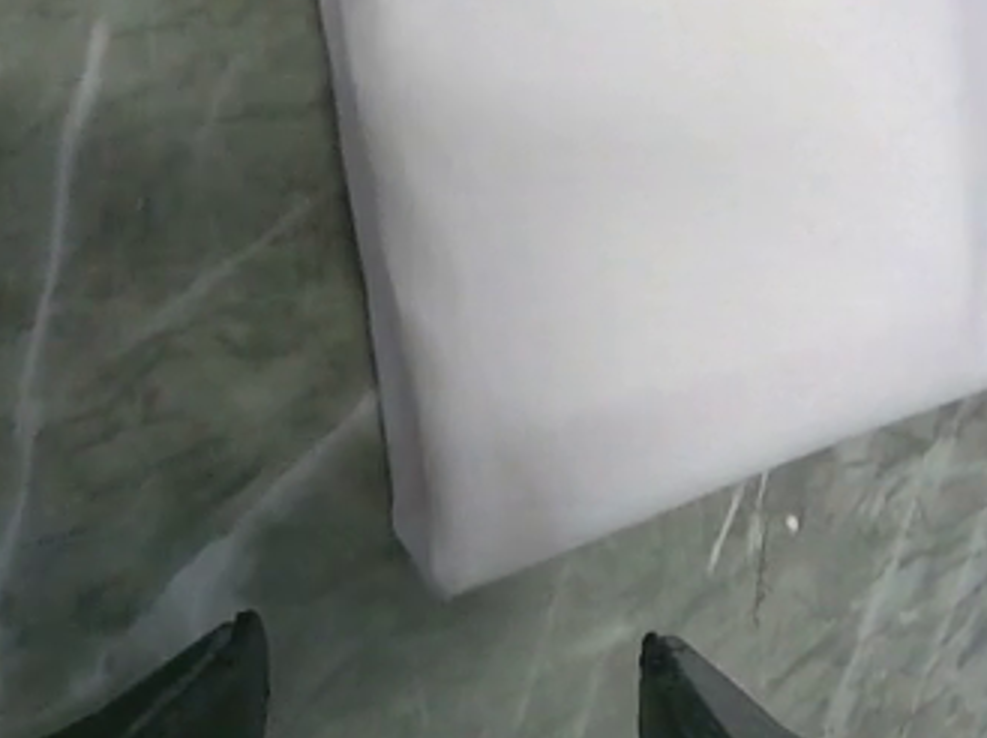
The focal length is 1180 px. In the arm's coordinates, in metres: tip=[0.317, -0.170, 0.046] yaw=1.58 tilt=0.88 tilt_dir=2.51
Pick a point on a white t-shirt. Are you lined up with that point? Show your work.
White t-shirt: pixel (892, 121)
Going straight down, the gripper lands at: (328, 596)
Offset right in the image ≈ 0.095 m
Offset up in the image ≈ 0.073 m
Image right, in the arm's axes = (cos(yaw), sin(yaw)) = (cos(1.58), sin(1.58)) = (-0.009, 1.000)
Image up, in the arm's axes = (-sin(yaw), cos(yaw)) = (-1.000, -0.009)
Move = offset right · image right + offset up · image up = 0.095 · (-0.009, 1.000) + 0.073 · (-1.000, -0.009) = (-0.074, 0.094) m
Target = tip + move = (0.317, -0.170) + (-0.074, 0.094) = (0.243, -0.076) m
Length of the move = √((-0.074)² + 0.094²) = 0.120 m
Lined up (within 0.02 m)? 0.120 ≥ 0.02, so no
